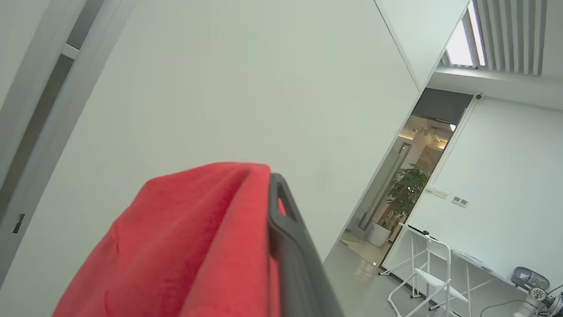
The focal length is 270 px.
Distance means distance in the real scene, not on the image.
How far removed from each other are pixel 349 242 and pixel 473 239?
143.1cm

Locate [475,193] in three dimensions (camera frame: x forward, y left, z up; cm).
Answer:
(298.5, -202.4, -36.6)

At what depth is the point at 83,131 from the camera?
39.5 cm

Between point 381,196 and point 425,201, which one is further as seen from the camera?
point 381,196

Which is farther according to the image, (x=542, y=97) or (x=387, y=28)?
(x=542, y=97)

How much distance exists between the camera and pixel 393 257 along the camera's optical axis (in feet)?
10.929

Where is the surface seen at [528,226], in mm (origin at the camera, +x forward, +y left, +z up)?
(2606, -2263, -623)

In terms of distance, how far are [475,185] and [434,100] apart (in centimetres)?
122.9

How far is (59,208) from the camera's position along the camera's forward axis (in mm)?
407

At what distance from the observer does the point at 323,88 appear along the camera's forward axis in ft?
2.298

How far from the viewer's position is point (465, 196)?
303.9cm

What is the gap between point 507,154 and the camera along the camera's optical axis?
9.478ft

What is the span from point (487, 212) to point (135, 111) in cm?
341.6

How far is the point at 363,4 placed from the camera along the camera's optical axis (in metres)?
0.683

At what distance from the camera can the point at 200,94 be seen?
491 millimetres

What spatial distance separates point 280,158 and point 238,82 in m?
0.236

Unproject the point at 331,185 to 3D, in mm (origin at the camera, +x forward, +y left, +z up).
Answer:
(903, -163, -87)

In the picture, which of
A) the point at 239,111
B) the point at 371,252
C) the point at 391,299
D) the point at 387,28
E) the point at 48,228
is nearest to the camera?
the point at 48,228

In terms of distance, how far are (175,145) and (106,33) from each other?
212mm

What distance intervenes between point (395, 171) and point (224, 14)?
428.7 centimetres

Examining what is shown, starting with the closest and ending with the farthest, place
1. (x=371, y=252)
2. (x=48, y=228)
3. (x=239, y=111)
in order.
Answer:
(x=48, y=228)
(x=239, y=111)
(x=371, y=252)

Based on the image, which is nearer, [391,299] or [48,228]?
[48,228]

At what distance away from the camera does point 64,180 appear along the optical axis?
0.398 m
